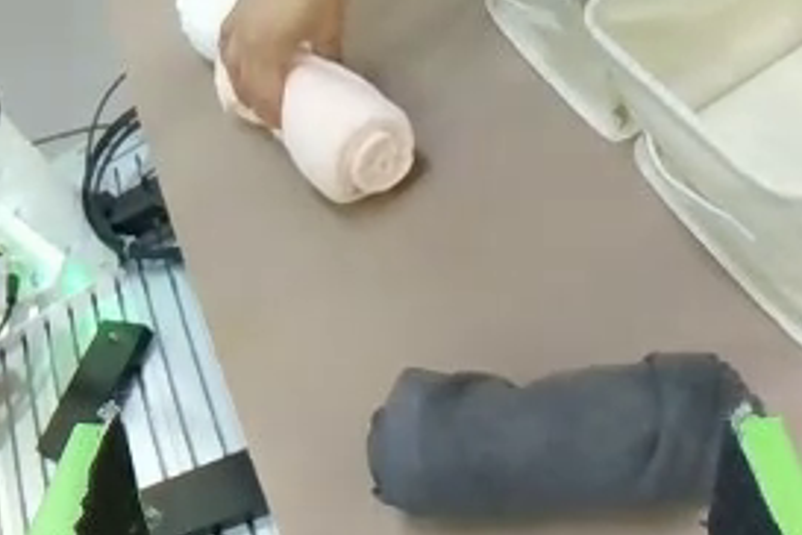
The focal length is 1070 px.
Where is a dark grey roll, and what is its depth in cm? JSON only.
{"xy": [594, 439], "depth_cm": 51.3}
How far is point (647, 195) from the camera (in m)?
0.696
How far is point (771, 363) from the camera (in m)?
0.581
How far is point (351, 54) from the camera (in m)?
0.921
